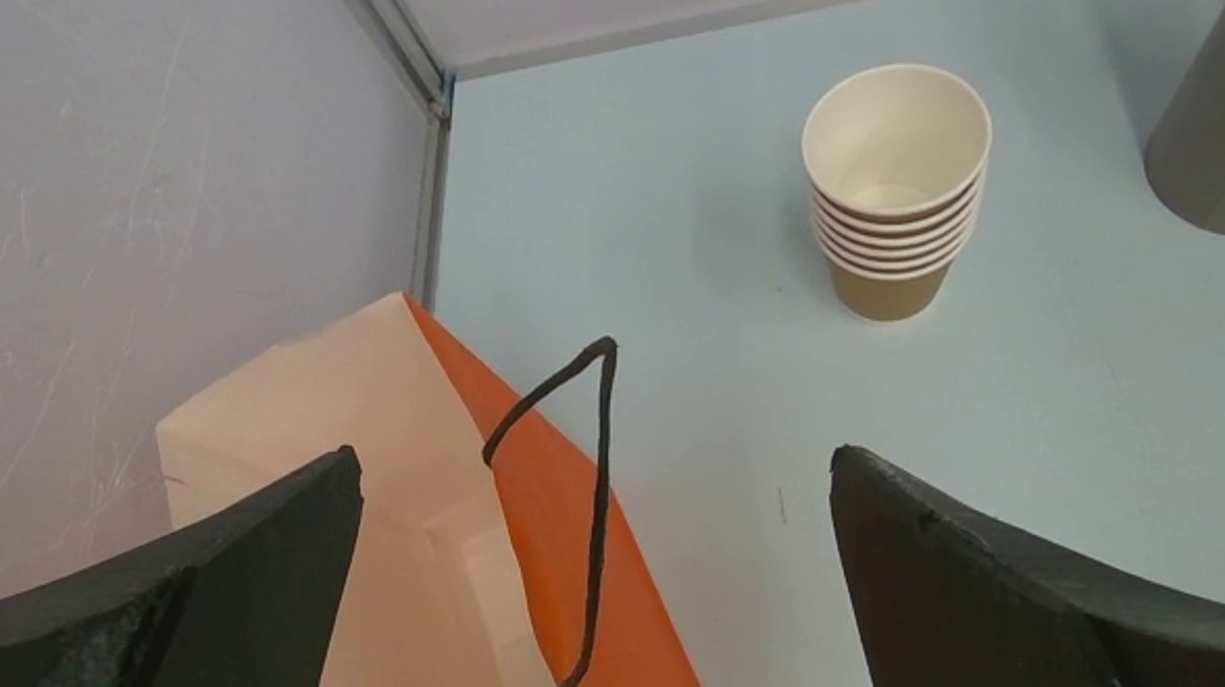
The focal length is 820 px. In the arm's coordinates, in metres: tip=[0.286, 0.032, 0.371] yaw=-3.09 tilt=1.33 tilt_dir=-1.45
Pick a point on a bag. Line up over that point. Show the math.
Bag: pixel (490, 598)
Where the gripper would land: (773, 654)
Offset right in the image ≈ -0.172 m
Offset up in the image ≈ 0.040 m
Image right, in the arm's axes = (cos(yaw), sin(yaw)) = (cos(-3.09), sin(-3.09)) = (-0.999, -0.052)
Image up, in the arm's axes = (-sin(yaw), cos(yaw)) = (0.052, -0.999)
Move = offset right × image right + offset up × image up = -0.172 × (-0.999, -0.052) + 0.040 × (0.052, -0.999) = (0.174, -0.031) m
New position = tip + move = (0.286, 0.032) + (0.174, -0.031) = (0.460, 0.001) m
Length of the move = √(0.174² + (-0.031)²) = 0.177 m
Lined up already (within 0.02 m)? 0.177 ≥ 0.02, so no
